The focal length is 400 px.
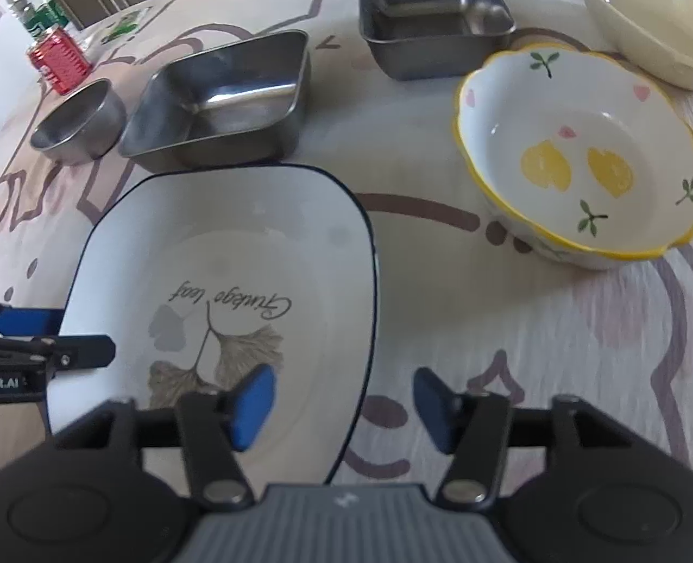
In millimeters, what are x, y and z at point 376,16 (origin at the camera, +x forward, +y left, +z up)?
(313, -28, 242)

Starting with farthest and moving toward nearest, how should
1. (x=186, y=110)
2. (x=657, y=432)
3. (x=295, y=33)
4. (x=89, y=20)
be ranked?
1. (x=89, y=20)
2. (x=186, y=110)
3. (x=295, y=33)
4. (x=657, y=432)

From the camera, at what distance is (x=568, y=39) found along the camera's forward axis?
274 millimetres

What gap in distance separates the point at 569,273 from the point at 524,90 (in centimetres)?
13.3

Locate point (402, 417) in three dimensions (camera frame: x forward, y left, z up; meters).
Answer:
(0.194, -0.028, -0.068)

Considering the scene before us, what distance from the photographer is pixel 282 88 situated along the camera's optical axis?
0.309 meters

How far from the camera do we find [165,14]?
0.443 meters

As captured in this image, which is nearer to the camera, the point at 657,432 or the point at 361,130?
the point at 657,432

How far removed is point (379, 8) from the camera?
32.1 centimetres

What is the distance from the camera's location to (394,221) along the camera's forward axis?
238mm

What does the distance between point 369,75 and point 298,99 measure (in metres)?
0.074

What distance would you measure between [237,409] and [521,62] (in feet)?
0.879

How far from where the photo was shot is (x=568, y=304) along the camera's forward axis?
0.647ft

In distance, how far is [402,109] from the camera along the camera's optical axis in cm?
27.2

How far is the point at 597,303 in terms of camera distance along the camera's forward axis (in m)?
0.193

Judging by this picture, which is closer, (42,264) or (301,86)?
(301,86)

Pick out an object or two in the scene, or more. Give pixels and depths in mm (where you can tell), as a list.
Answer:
- lemon bowl (583, 158): 227 mm
- cream bowl (671, 32)
